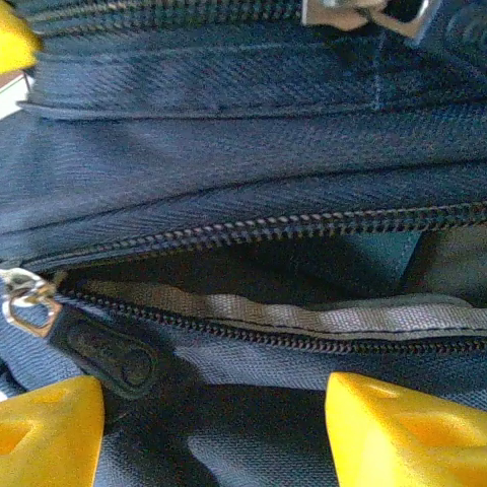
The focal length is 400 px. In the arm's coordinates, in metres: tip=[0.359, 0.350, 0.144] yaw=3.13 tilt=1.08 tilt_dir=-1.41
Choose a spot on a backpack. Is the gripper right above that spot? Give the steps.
Backpack: at (235, 203)
Spot straight below the gripper: (228, 406)
Offset right in the image ≈ 0.019 m
Offset up in the image ≈ 0.020 m
Image right, in the arm's axes = (cos(yaw), sin(yaw)) = (cos(3.13), sin(3.13)) = (-1.000, 0.012)
Image up, in the arm's axes = (-sin(yaw), cos(yaw)) = (-0.012, -1.000)
Move = offset right × image right + offset up × image up = 0.019 × (-1.000, 0.012) + 0.020 × (-0.012, -1.000) = (-0.019, -0.020) m
Goal = tip + move = (0.359, 0.350) + (-0.019, -0.020) = (0.340, 0.330) m
Length of the move = √((-0.019)² + (-0.020)²) = 0.028 m
Lined up (within 0.02 m)? 0.028 ≥ 0.02, so no
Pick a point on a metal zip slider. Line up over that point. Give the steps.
Metal zip slider: at (111, 355)
Spot straight below the gripper: (228, 406)
Offset right in the image ≈ -0.017 m
Offset up in the image ≈ 0.006 m
Image right, in the arm's axes = (cos(yaw), sin(yaw)) = (cos(3.13), sin(3.13)) = (-1.000, 0.012)
Image up, in the arm's axes = (-sin(yaw), cos(yaw)) = (-0.012, -1.000)
Move = offset right × image right + offset up × image up = -0.017 × (-1.000, 0.012) + 0.006 × (-0.012, -1.000) = (0.017, -0.006) m
Goal = tip + move = (0.359, 0.350) + (0.017, -0.006) = (0.376, 0.344) m
Length of the move = √(0.017² + (-0.006)²) = 0.018 m
Lined up to begin with (within 0.02 m)? 0.018 < 0.02, so yes
